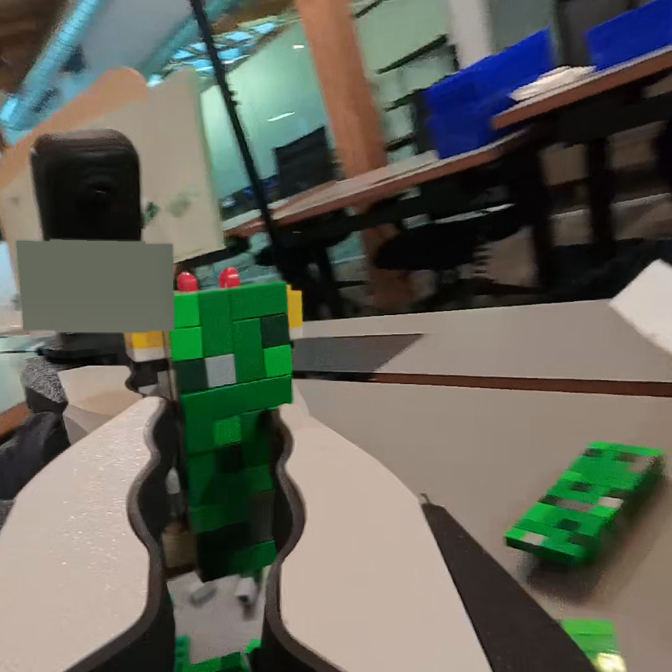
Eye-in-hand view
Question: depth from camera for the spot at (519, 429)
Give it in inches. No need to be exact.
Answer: 16 inches.

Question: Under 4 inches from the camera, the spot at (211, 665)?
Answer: No.

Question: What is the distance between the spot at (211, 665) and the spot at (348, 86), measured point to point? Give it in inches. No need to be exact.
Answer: 123 inches.

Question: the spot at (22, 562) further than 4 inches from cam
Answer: No.

